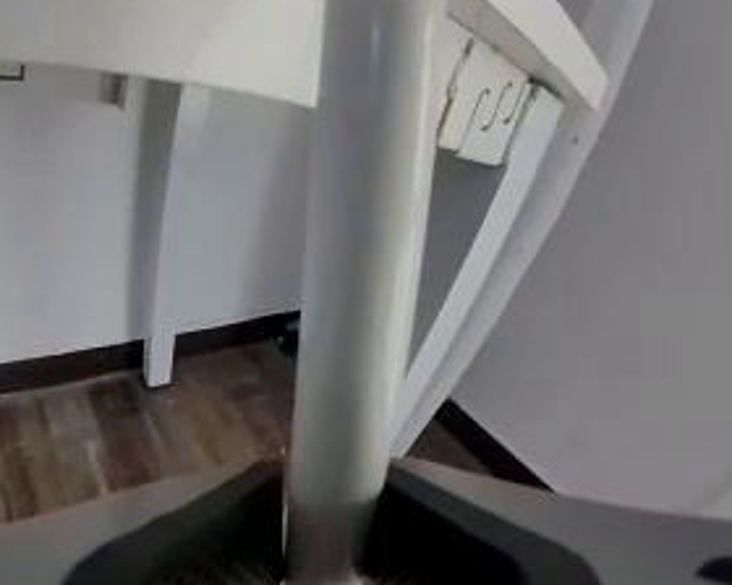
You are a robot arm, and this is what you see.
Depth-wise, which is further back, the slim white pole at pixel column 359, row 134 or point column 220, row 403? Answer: Point column 220, row 403.
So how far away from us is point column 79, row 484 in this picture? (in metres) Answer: 0.550 m.
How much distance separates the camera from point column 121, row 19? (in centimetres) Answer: 5.9 cm.
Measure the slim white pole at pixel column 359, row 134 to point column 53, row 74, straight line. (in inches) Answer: 25.1 in.
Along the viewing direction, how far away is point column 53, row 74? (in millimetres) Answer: 413 mm.
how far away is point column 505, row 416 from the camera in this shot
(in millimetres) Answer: 899 mm.
